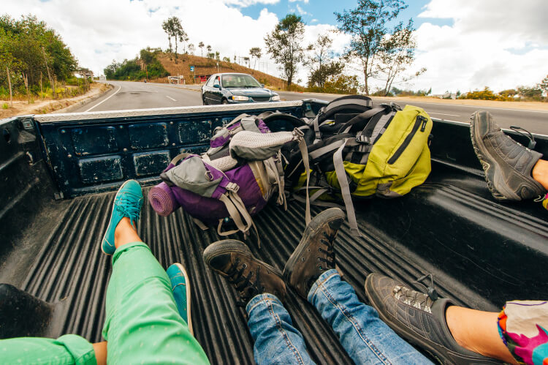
So is the rolled sleeping mat further from the camera than 200 cm, would you say?
Answer: No
Please tell me the depth of the teal sneaker at (122, 210) as seen from the camera.
Answer: 97.3 cm
Which sits closer to the camera, the brown hiking shoe at (314, 251) or the purple backpack at (229, 175), in this frame?
Answer: The brown hiking shoe
From the camera, how far is the yellow-green backpack at (370, 157)?
Answer: 95.5 cm
From this vantage point, how far off is the surface at (440, 168)?
Answer: 109.6 cm
Could you check if the surface at (332, 304) is closer to the camera than 200 cm?
Answer: Yes
Please report the distance between the lens and the surface at (454, 262).
Answer: 87.2 cm
what is distance between the brown hiking shoe at (314, 251) and the yellow-green backpack at (370, 157)
Answer: 36.9 cm
